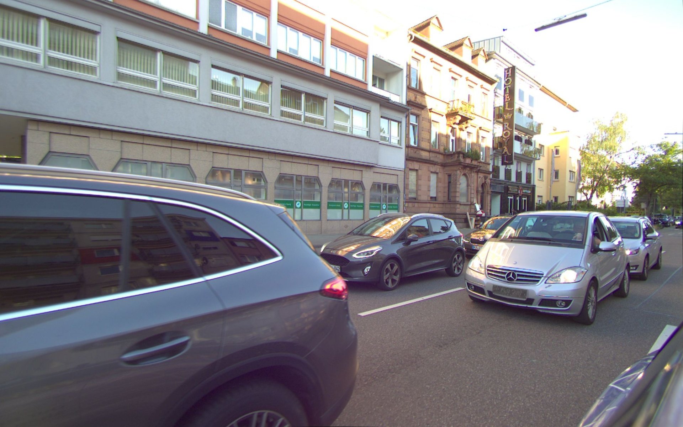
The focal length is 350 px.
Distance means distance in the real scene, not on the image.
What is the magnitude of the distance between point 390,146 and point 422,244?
53.2ft

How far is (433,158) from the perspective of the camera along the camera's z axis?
26.2m

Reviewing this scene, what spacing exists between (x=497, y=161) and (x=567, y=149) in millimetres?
13911

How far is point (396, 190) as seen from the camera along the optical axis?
2417 centimetres

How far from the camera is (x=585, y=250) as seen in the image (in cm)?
506

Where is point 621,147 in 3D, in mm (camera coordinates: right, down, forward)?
(32658, -6886, 40538)

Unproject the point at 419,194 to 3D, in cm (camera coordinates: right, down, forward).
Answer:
(597, -106, 2537)

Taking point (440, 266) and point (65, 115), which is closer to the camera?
point (440, 266)

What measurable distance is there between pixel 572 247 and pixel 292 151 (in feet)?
45.8

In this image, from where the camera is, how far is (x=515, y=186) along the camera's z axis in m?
35.9

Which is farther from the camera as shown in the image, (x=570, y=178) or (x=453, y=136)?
(x=570, y=178)

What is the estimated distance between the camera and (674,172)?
132 feet

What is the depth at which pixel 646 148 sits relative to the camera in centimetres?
4219

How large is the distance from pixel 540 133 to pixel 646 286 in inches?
1518

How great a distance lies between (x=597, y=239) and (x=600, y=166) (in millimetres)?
46924

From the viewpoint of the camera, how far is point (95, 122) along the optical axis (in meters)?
12.1

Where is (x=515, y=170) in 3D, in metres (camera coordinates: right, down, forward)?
(18.30, -3.86, 36.21)

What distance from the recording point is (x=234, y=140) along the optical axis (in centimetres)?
1541

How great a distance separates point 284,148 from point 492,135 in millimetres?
23472

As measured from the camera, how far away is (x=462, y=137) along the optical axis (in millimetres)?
29043

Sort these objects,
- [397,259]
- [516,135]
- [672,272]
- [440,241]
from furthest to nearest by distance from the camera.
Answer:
1. [516,135]
2. [672,272]
3. [440,241]
4. [397,259]

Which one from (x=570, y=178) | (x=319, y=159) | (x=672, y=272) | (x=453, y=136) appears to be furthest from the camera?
(x=570, y=178)

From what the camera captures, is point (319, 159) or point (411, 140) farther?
point (411, 140)
